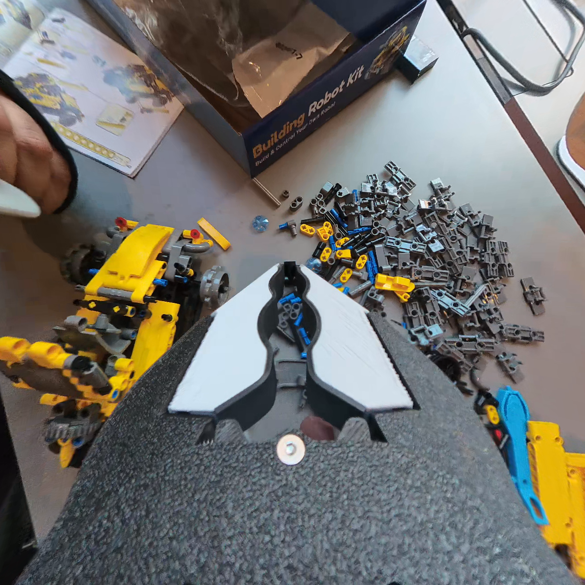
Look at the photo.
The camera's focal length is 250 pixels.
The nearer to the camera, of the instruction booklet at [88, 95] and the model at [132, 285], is the model.
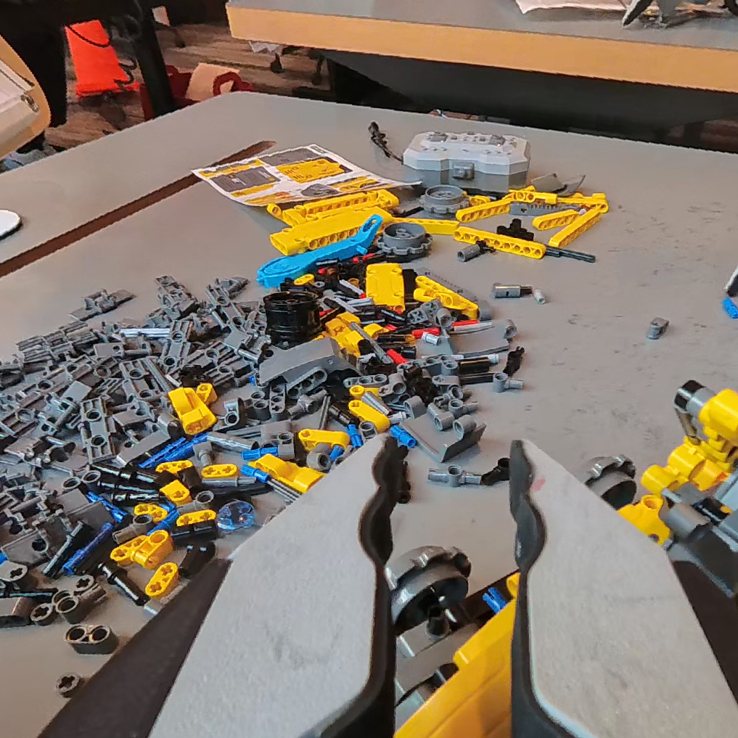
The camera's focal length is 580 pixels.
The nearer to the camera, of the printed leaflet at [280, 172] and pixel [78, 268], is pixel [78, 268].
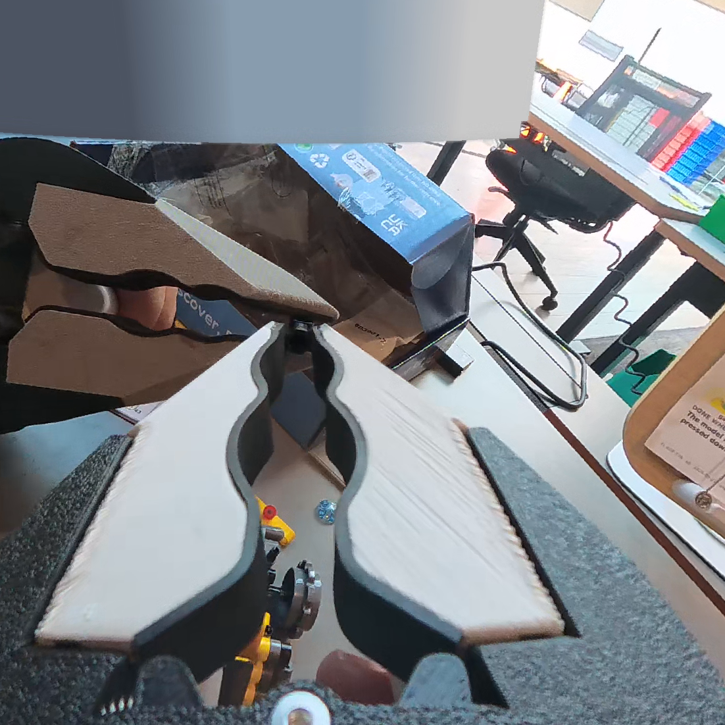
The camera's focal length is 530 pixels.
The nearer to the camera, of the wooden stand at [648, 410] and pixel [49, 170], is pixel [49, 170].
